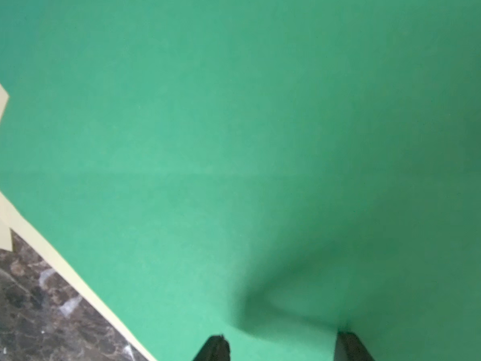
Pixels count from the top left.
wrist camera vertical offset from the tool axis to the green sheet seen at x=300, y=148
=> 62 millimeters up.
How far does the camera sit from the green sheet seen at x=300, y=148?
=> 85 millimeters.
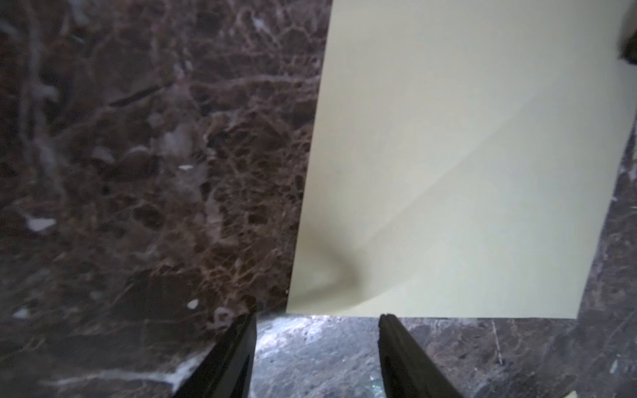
wrist camera vertical offset from the tool axis to the paper seen at x=478, y=101
=> 79 millimeters up.
How far does the camera sit from the paper seen at x=478, y=101?
=> 110 millimeters.
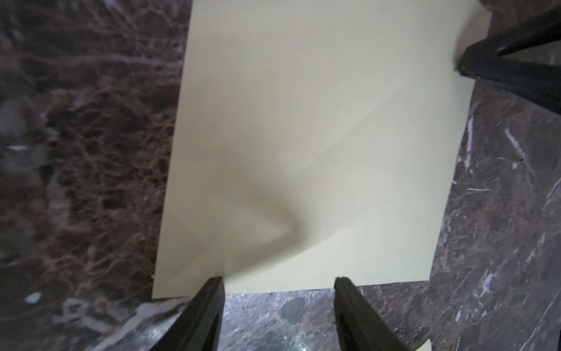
wrist camera vertical offset from the tool axis to the paper seen at x=324, y=96
=> 75 millimeters up.
How far does the camera sit from the paper seen at x=324, y=96?
=> 106 millimeters.
